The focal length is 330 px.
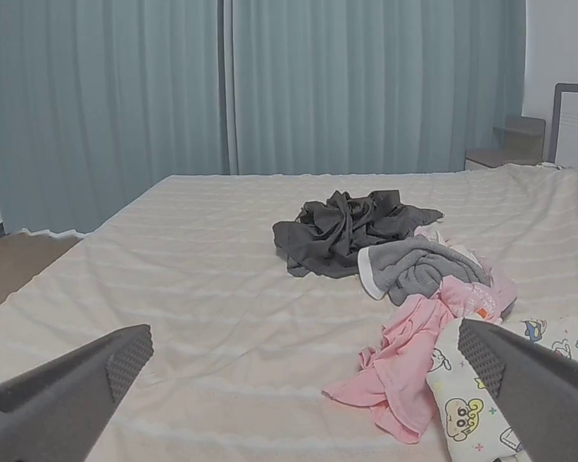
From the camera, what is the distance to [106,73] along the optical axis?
1.45 metres

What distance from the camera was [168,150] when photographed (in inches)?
64.06

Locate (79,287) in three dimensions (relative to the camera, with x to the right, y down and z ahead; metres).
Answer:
(-0.429, 0.130, 0.620)

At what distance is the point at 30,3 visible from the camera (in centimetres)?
125.6

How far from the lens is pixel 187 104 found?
5.023ft

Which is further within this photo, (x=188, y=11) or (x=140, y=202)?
(x=188, y=11)

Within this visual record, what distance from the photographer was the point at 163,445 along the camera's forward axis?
330mm

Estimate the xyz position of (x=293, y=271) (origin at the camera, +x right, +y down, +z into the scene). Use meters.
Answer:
(0.009, 0.085, 0.687)

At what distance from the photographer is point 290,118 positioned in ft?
5.18

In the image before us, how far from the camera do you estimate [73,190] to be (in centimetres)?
170.5

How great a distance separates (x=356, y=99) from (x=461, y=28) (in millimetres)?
742

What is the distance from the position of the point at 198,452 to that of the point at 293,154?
147.3 centimetres

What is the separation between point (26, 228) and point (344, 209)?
6.962 ft

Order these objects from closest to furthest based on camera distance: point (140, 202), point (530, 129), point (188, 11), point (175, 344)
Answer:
point (175, 344)
point (140, 202)
point (188, 11)
point (530, 129)

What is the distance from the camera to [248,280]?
0.67m

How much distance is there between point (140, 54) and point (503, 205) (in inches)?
68.85

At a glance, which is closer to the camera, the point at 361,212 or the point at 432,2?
the point at 361,212

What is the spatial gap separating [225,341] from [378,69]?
1492 millimetres

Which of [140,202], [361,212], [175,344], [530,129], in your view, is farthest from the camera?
[530,129]

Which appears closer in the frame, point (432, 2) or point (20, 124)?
point (432, 2)

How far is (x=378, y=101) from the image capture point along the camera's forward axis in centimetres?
155.0

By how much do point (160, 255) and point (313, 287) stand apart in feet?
1.22

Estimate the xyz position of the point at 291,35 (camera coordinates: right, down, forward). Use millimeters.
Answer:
(5, -943, 1412)
